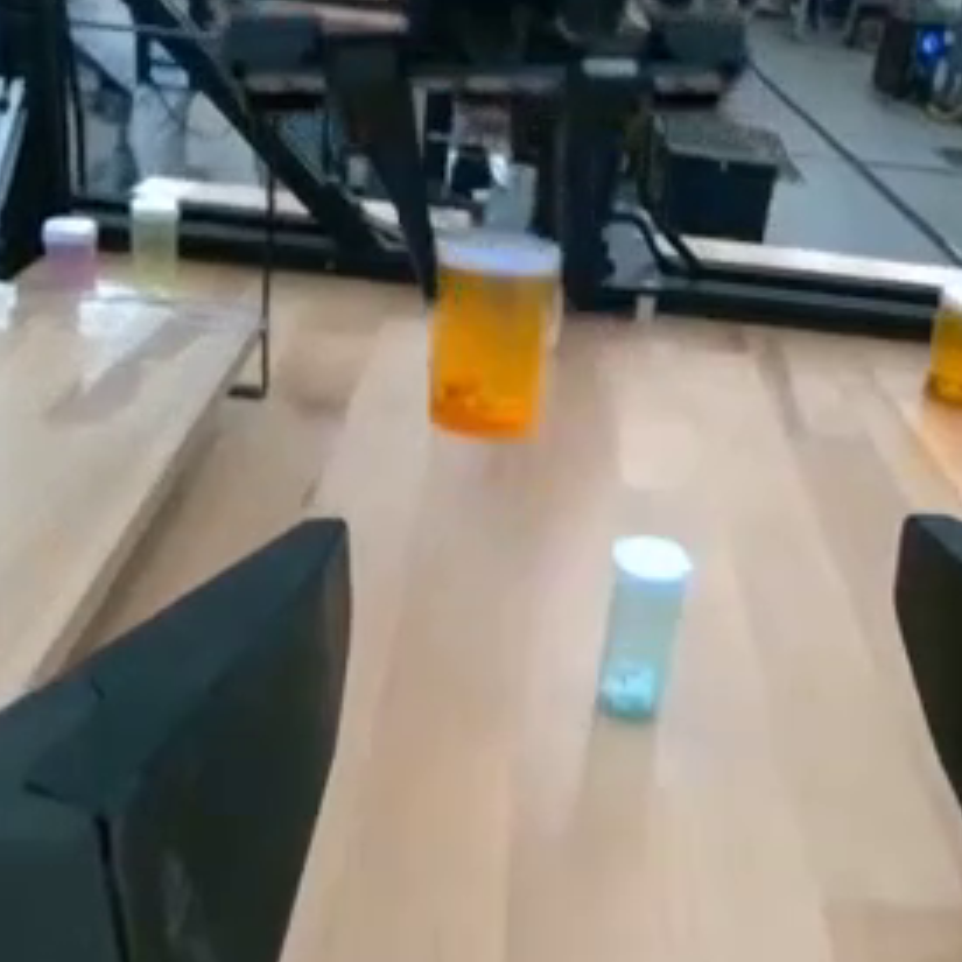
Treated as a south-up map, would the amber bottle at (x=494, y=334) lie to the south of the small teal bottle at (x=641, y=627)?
yes
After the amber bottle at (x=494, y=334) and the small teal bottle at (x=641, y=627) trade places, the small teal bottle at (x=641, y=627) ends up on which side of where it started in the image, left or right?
left
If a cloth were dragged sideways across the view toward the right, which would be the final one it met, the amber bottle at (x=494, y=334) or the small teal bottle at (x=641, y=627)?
the small teal bottle
